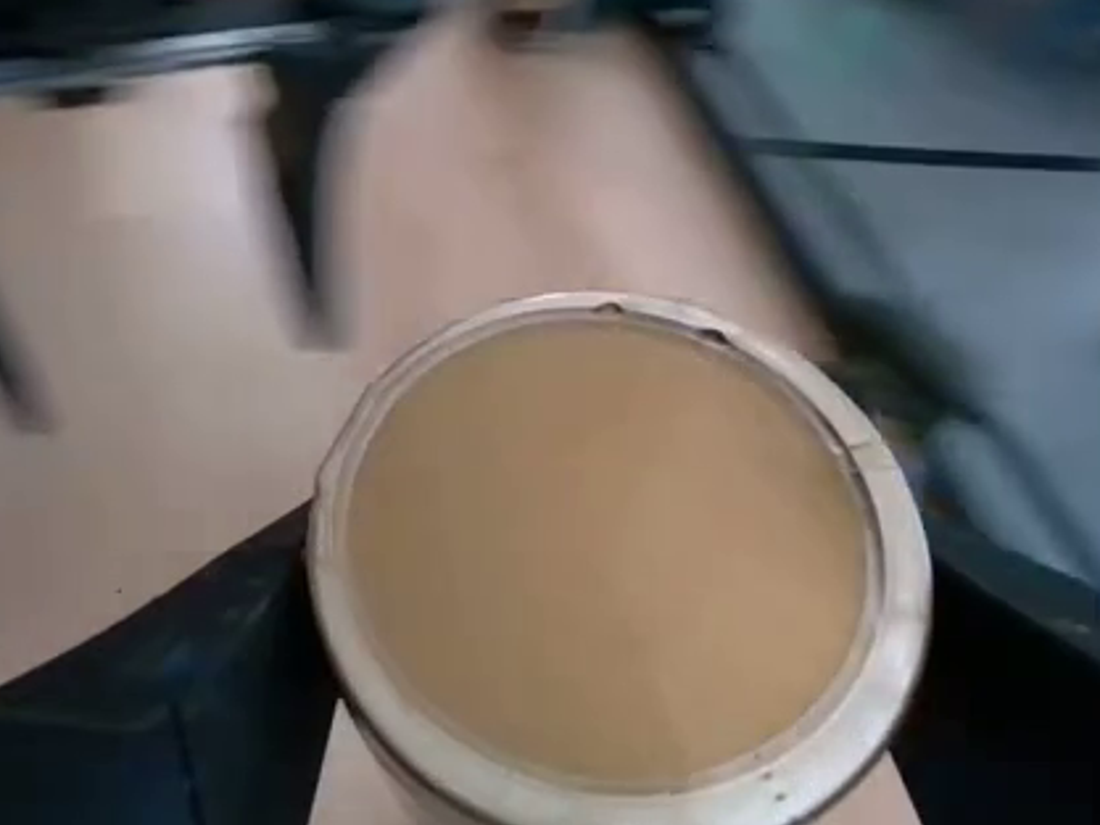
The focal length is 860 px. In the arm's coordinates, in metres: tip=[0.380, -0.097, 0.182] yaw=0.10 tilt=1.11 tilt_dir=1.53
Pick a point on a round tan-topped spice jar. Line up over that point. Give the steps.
Round tan-topped spice jar: pixel (605, 552)
Where the gripper would land: (581, 538)
Gap right in the image ≈ -0.006 m (measured in the arm's xy plane; from this camera angle, the point appears right of the landing spot)
Gap up in the image ≈ -0.016 m
Image right, in the arm's axes = (cos(yaw), sin(yaw)) = (cos(0.10), sin(0.10)) = (0.995, 0.100)
Image up, in the arm's axes = (-sin(yaw), cos(yaw)) = (-0.100, 0.995)
Move = gap right × image right + gap up × image up = -0.006 × (0.995, 0.100) + (-0.016) × (-0.100, 0.995) = (-0.004, -0.017) m
Target = tip + move = (0.380, -0.097) + (-0.004, -0.017) = (0.376, -0.114) m
Length of the move = √((-0.004)² + (-0.017)²) = 0.017 m
Lined up before the move (within 0.02 m)? 0.017 < 0.02, so yes
